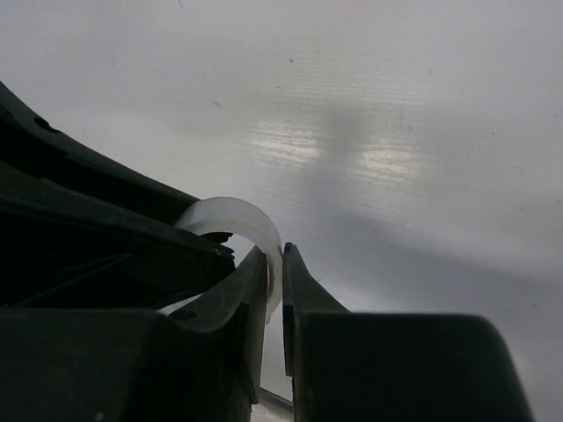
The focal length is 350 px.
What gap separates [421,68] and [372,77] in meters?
0.034

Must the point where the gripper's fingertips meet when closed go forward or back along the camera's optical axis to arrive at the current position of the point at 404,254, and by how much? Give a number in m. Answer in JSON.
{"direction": "forward", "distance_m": 0.099}

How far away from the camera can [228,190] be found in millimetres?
308

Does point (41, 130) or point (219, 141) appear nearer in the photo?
point (41, 130)

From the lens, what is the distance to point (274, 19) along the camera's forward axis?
282 mm

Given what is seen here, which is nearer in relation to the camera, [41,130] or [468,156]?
[41,130]

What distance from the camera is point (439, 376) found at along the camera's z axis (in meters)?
0.030

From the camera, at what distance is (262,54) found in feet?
0.945

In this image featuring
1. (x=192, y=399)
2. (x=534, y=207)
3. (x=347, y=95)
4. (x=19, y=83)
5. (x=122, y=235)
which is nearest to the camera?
(x=192, y=399)

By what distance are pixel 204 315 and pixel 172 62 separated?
0.315m

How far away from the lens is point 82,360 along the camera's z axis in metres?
0.032

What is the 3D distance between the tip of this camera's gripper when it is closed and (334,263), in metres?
0.130

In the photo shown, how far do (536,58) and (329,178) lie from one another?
151 mm

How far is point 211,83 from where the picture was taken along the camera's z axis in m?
0.311

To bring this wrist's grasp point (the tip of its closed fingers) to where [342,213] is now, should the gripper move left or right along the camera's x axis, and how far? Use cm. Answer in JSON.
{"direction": "right", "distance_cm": 4.7}

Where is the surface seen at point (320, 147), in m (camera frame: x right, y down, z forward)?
(0.025, -0.048, 0.271)

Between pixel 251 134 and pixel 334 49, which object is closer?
pixel 334 49

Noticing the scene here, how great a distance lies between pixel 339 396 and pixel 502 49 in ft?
0.840

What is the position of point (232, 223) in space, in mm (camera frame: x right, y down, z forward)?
(-22, 6, 132)

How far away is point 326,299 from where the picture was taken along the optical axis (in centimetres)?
8.6

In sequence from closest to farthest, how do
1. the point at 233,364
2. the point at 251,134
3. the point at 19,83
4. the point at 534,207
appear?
the point at 233,364 → the point at 534,207 → the point at 251,134 → the point at 19,83

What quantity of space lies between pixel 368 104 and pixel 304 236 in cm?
11.3

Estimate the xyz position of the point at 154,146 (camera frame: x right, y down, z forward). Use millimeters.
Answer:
(-134, -62, 342)

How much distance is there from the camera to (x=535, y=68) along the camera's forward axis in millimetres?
211

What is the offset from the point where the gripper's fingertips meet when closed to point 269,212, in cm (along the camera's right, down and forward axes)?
(-1.1, -1.6, 14.2)

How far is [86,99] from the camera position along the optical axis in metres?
0.381

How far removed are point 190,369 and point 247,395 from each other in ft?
0.210
